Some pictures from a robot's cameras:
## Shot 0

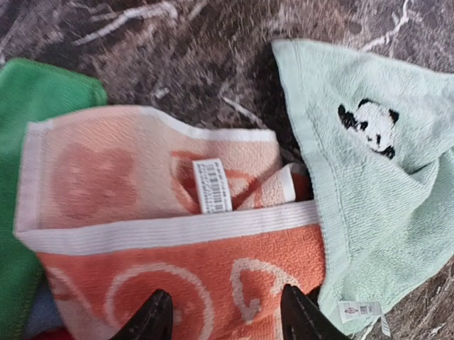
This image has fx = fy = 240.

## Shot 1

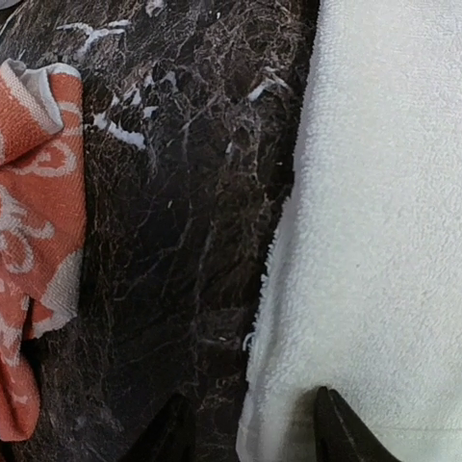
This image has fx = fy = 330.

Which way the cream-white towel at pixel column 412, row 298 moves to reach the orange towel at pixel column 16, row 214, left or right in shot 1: left.
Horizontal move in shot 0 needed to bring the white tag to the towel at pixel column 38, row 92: left.
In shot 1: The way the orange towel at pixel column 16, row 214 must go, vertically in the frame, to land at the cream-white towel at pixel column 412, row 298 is down.
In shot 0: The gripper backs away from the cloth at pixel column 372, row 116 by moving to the left.
